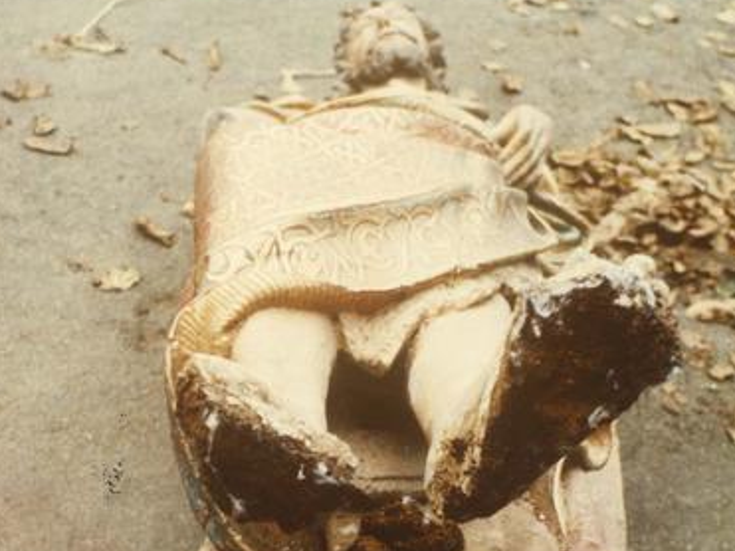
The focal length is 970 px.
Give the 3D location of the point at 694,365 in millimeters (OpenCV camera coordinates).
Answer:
(1301, 362, 3866)

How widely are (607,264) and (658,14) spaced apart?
5.03 metres

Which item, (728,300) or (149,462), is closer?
(149,462)

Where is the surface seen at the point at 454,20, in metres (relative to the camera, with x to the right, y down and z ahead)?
(0.52, -1.50, 5.91)

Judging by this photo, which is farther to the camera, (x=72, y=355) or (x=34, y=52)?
(x=34, y=52)

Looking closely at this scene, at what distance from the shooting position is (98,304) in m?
3.81

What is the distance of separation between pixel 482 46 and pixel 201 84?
5.53 feet

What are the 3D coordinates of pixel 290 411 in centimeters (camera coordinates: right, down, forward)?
(-16, 28, 196)

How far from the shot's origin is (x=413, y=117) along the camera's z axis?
301 cm

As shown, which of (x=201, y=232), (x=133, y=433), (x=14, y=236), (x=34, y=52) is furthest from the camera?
(x=34, y=52)

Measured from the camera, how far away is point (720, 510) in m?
3.34

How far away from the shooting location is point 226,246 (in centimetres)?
266

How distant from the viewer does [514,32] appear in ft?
19.3

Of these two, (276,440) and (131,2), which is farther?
(131,2)

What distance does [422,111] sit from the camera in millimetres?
3053

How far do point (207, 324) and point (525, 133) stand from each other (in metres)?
1.32

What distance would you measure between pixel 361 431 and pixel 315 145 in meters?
0.85

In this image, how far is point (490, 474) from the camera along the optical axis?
1813mm

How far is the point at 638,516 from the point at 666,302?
1822 millimetres

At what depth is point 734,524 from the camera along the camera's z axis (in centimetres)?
331

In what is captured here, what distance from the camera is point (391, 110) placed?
302 cm

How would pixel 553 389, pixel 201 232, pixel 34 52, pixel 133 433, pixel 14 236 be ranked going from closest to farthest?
pixel 553 389 → pixel 201 232 → pixel 133 433 → pixel 14 236 → pixel 34 52

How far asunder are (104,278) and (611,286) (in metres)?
2.68
